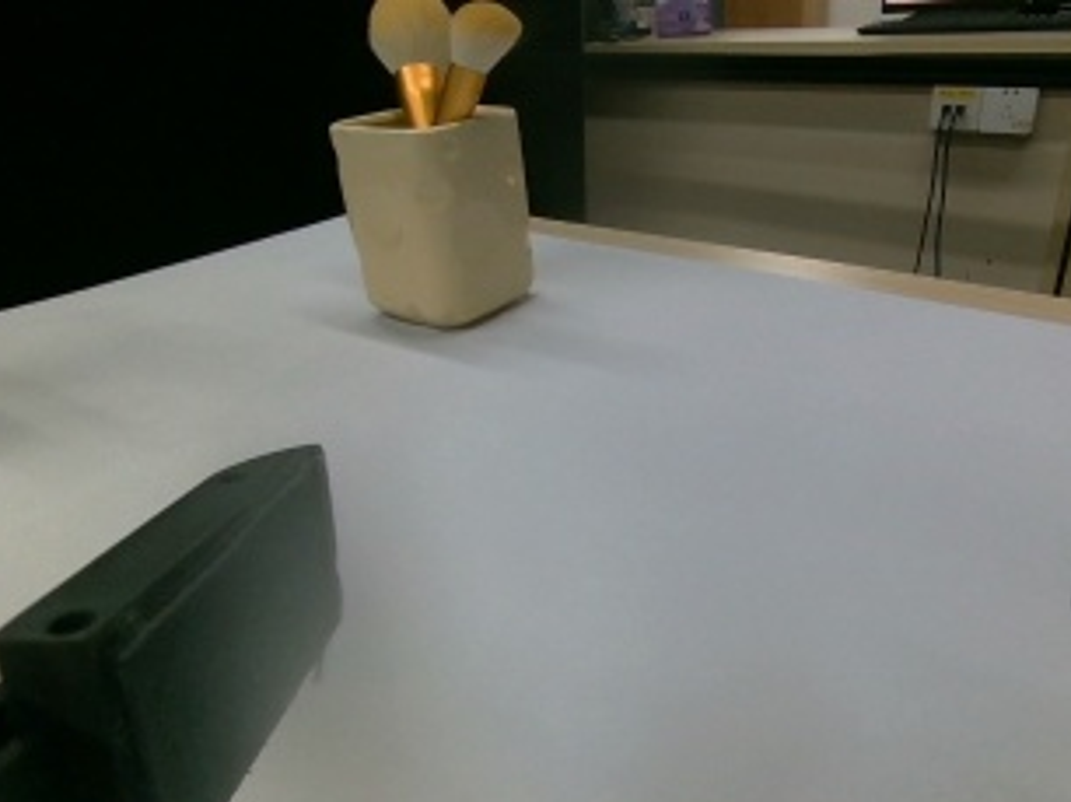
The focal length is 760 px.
Query: Let's figure out how wide the cream square cup at <428, 180> is.
Result: 3.9 inches.
Query: In this picture, how far from the camera is the wall socket at <999, 110>?
Result: 50.4 inches.
Query: How far back from the lens is the cream square cup at <428, 180>?
Result: 15.1 inches.
